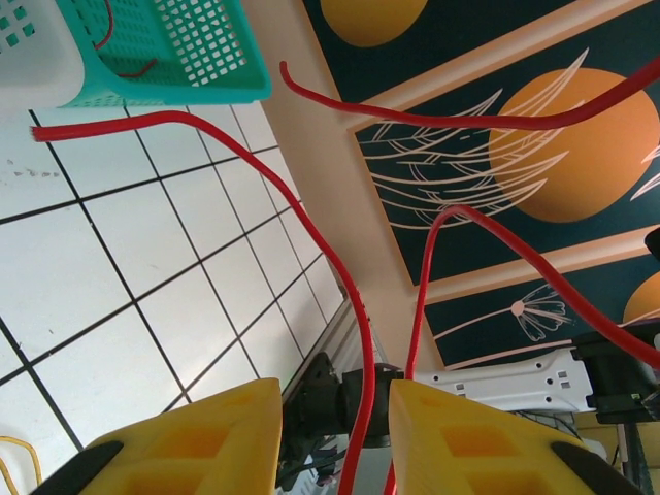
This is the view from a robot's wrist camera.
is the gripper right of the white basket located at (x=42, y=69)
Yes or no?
Yes
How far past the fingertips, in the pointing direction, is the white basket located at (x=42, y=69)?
Estimated 20.5 cm.
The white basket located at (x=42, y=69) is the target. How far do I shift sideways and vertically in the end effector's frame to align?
You'd move 18.0 cm left and 6.1 cm up.
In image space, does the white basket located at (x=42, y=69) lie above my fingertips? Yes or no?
Yes.
